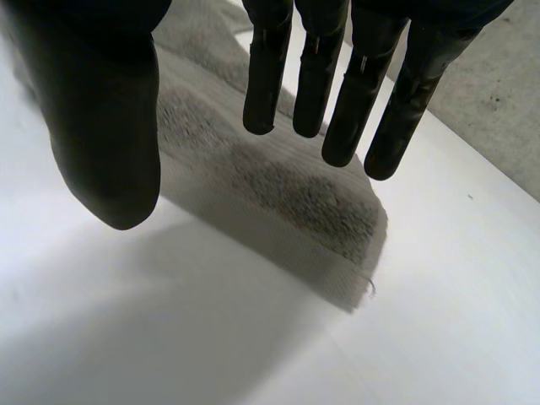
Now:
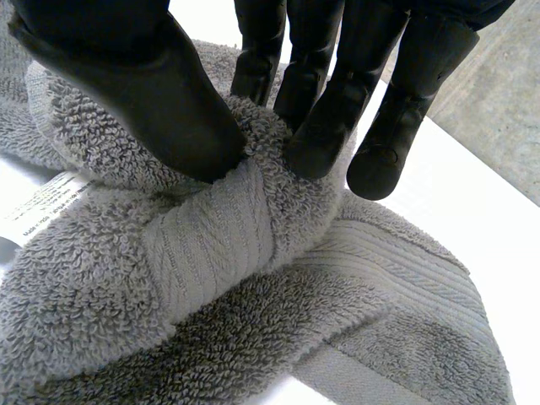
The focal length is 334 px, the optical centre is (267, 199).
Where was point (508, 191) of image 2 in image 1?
[445, 134]
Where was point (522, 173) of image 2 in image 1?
[459, 116]
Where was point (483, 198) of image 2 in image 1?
[420, 139]
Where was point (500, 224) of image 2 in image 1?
[435, 162]
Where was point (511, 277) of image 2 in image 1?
[441, 208]
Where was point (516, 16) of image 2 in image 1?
out of view
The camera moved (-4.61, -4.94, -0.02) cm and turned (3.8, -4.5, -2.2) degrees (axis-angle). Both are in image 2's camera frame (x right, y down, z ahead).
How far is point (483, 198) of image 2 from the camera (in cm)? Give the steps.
Same point in image 1: (420, 139)
Lens distortion: small
Without the rotation = (420, 139) rotated by (-3.8, 4.5, 2.2) degrees = (453, 166)
Shift in y = 166 - 198 = -32 px
Pixels from centre = 166 - 199 = -33 px
Depth = (focal length · move down - pixels from centre · move ahead) / shift = (334 · (-4.94) - (-33) · (-0.02)) / (-32) = (-1649.96 - 0.66) / (-32) = -1650.62 / (-32) = 51.6 cm
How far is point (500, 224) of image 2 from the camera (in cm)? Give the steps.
Same point in image 1: (435, 162)
Lens distortion: small
Without the rotation = (435, 162) rotated by (-3.8, 4.5, 2.2) degrees = (469, 190)
Shift in y = 190 - 224 = -34 px
Pixels from centre = 190 - 199 = -9 px
Depth = (focal length · move down - pixels from centre · move ahead) / shift = (334 · (-4.94) - (-9) · (-0.02)) / (-34) = (-1649.96 - 0.18) / (-34) = -1650.14 / (-34) = 48.5 cm
